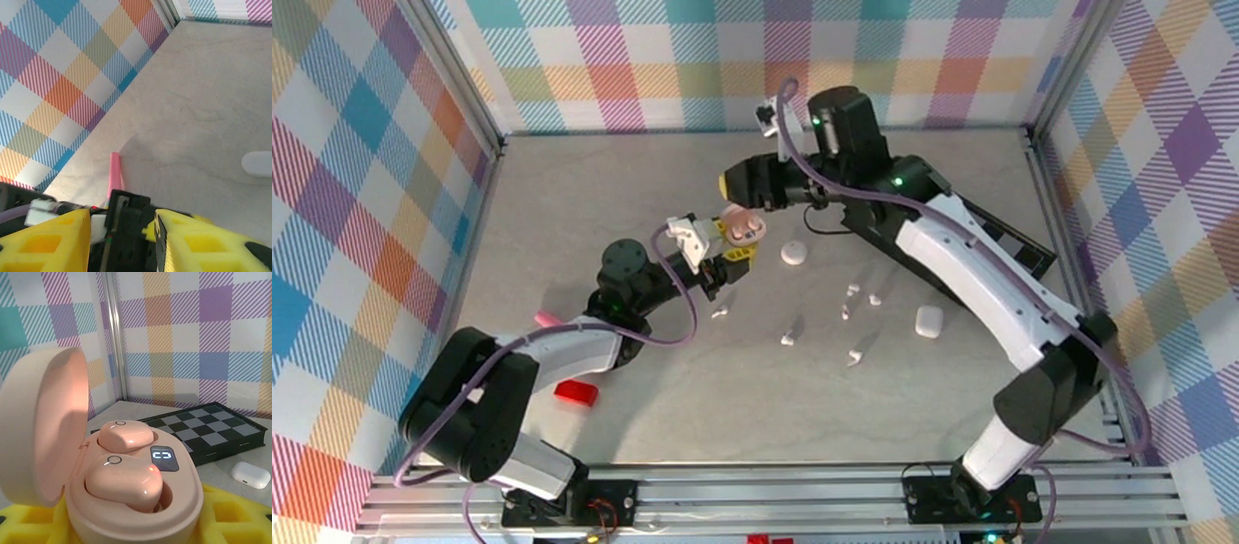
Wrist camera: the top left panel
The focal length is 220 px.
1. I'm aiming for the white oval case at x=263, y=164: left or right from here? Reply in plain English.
With the gripper as reference, the white oval case at x=263, y=164 sits to the right.
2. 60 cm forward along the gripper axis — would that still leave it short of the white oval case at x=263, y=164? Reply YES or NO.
NO
